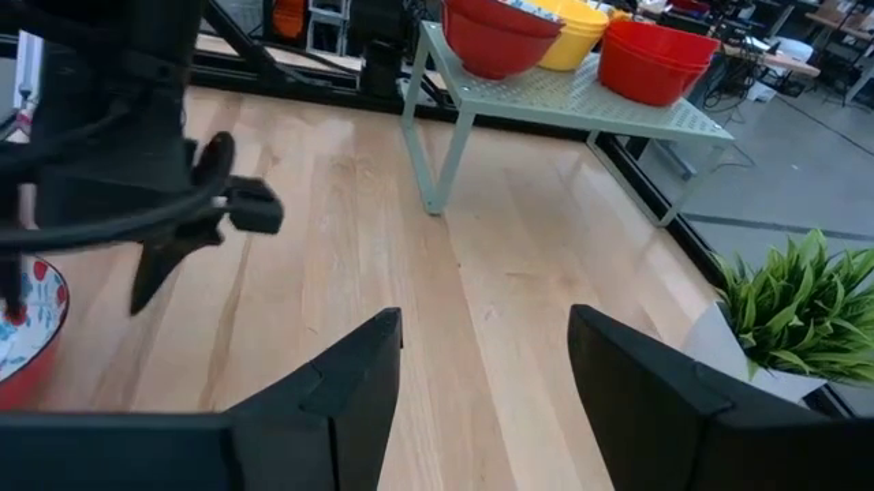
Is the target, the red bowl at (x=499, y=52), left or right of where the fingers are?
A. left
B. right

B. right

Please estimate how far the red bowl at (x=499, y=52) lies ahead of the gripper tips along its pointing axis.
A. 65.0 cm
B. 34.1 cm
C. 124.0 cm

B. 34.1 cm

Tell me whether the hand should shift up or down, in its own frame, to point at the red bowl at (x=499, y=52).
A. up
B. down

A. up

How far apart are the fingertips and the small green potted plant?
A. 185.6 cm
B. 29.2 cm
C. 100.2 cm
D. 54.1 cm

B. 29.2 cm

